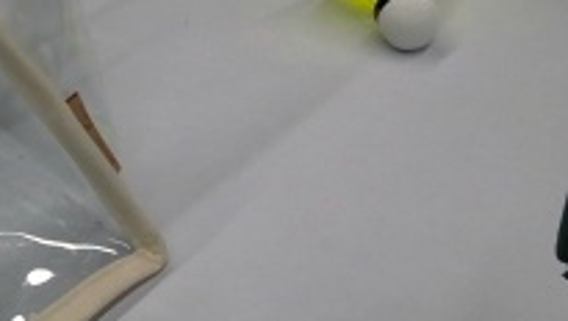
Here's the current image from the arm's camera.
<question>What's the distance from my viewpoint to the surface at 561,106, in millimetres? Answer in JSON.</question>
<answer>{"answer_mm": 244}</answer>
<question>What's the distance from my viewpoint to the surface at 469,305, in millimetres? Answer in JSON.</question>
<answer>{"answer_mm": 175}</answer>
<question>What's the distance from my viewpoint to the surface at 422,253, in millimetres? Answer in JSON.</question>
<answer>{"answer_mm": 191}</answer>
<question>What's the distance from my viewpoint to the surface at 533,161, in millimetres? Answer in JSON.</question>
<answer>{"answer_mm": 220}</answer>
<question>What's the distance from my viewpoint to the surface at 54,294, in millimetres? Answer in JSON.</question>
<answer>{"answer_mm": 188}</answer>
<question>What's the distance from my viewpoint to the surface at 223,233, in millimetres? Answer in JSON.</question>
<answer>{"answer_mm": 203}</answer>
